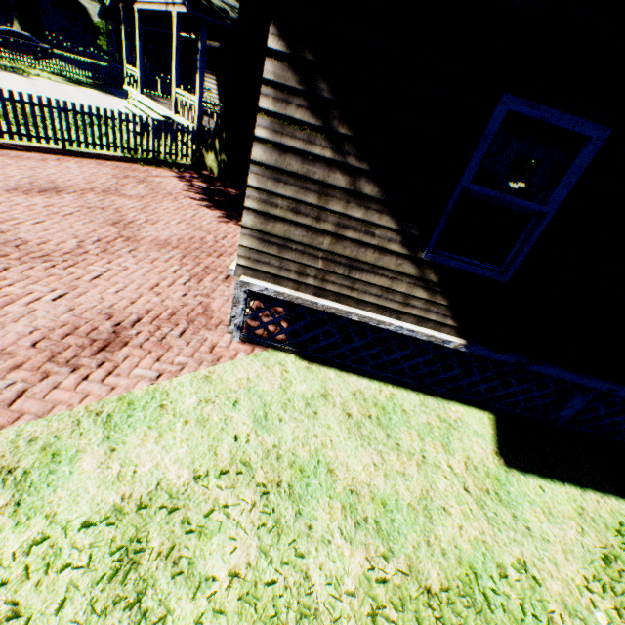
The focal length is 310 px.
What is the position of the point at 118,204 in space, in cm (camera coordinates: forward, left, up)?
(725, 449, 250)

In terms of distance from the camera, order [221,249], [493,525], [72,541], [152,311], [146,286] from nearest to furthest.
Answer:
[72,541] → [493,525] → [152,311] → [146,286] → [221,249]

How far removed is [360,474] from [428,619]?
119 centimetres

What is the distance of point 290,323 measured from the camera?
5.21m

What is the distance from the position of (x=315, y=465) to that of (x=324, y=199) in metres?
2.83

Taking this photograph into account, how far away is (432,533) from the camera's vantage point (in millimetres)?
3041

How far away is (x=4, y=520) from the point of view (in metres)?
2.30

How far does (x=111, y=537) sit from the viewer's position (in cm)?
238

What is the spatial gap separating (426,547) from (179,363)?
3.29m

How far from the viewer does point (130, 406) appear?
3277mm

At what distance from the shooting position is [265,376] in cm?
413

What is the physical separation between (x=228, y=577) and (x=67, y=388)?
2435 mm

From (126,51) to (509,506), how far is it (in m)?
24.4

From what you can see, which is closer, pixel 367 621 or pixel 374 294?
pixel 367 621

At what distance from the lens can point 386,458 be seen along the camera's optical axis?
11.8 ft

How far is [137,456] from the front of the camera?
114 inches

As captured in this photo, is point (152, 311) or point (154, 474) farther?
point (152, 311)

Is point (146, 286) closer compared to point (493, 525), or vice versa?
point (493, 525)

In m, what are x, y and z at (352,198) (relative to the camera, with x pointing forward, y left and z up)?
(3.32, -0.42, 1.21)

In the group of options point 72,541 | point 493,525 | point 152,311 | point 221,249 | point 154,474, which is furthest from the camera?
point 221,249

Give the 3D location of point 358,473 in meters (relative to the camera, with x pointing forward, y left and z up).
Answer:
(3.36, -0.50, -1.73)

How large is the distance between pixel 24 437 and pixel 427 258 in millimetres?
4306

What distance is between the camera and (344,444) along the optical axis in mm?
3598
